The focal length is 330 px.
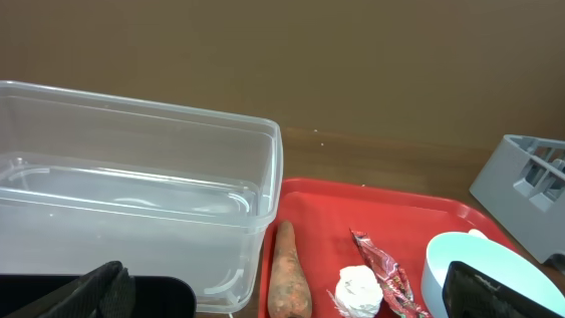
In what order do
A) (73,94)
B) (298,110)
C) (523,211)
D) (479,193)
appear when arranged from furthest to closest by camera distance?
(298,110), (479,193), (523,211), (73,94)

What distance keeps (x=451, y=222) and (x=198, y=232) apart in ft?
1.153

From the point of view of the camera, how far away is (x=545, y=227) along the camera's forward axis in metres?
0.389

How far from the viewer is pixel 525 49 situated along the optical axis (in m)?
0.591

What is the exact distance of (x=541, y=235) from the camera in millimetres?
392

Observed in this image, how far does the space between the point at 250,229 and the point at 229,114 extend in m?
0.178

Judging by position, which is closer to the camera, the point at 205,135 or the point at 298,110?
the point at 205,135

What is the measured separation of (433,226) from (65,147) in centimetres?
46.6

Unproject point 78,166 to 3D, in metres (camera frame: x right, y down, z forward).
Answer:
(-0.249, 0.009, 0.399)

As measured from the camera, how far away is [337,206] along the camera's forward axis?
426 millimetres

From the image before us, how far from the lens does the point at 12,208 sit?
0.222m

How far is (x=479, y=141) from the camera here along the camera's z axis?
26.96 inches

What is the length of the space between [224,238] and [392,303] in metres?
0.158

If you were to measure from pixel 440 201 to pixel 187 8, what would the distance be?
1.568 feet

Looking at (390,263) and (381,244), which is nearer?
(390,263)

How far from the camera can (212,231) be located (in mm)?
231

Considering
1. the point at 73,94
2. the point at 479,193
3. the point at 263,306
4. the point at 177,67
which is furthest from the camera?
the point at 177,67

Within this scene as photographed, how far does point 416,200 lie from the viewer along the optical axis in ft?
1.480

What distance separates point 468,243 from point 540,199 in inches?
6.22

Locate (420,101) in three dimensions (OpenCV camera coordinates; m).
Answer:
(0.269, -0.111, 0.626)

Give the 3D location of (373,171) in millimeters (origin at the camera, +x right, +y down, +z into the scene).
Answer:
(151, 20, 533)

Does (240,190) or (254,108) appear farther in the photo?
(254,108)

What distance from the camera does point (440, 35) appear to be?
0.565m
